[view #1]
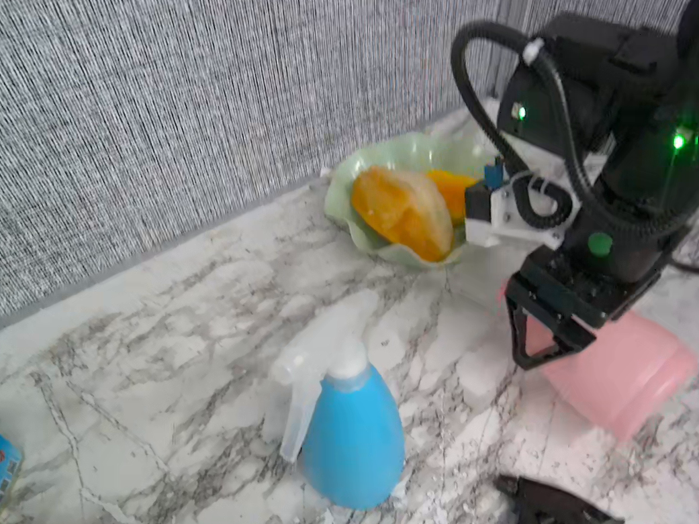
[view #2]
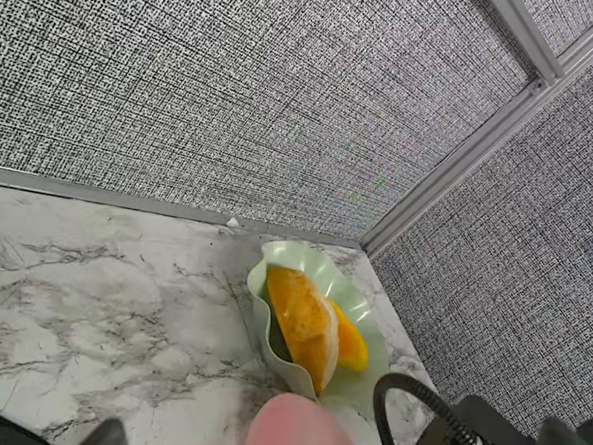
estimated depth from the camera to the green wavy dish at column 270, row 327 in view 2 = 20.9 inches.
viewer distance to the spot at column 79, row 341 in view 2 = 17.0 inches.
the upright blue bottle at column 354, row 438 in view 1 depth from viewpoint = 11.4 inches.
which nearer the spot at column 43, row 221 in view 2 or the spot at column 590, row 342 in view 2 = The spot at column 43, row 221 in view 2.
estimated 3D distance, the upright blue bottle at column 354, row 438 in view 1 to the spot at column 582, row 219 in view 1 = 7.5 inches.
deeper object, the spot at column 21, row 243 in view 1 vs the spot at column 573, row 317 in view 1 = The spot at column 21, row 243 in view 1.
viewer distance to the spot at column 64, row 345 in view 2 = 16.6 inches.
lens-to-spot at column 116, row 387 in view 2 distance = 17.0 inches.
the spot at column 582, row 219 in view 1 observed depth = 11.1 inches.
